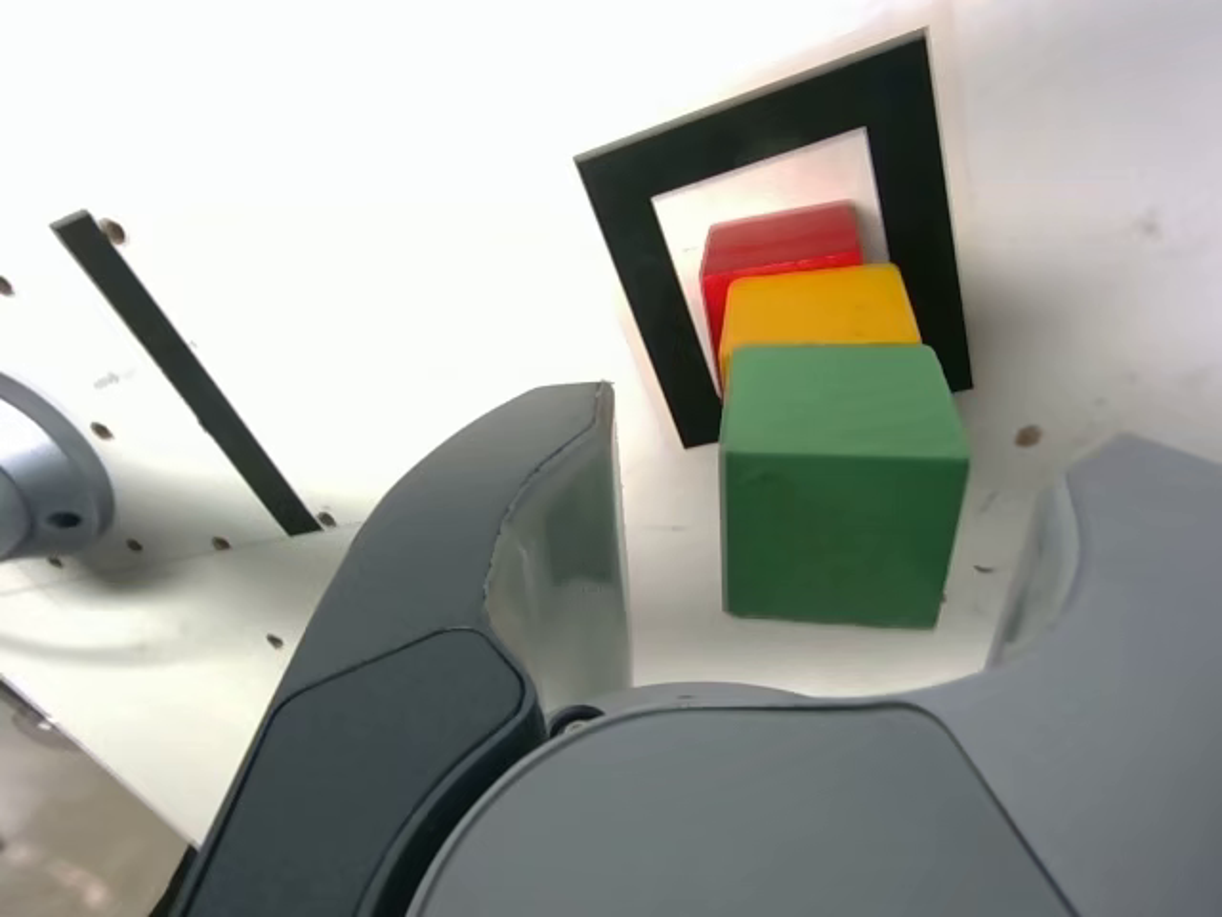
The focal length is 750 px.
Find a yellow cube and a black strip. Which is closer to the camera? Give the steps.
Yellow cube: pixel (846, 304), depth ~ 16.4 cm
Black strip: pixel (117, 281), depth ~ 27.4 cm
Compare the depths: 16.4 < 27.4
Closer: yellow cube
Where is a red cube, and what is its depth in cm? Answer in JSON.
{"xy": [808, 237], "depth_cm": 19.5}
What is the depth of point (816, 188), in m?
0.211
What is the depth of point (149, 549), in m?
0.362
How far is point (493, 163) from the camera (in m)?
0.223
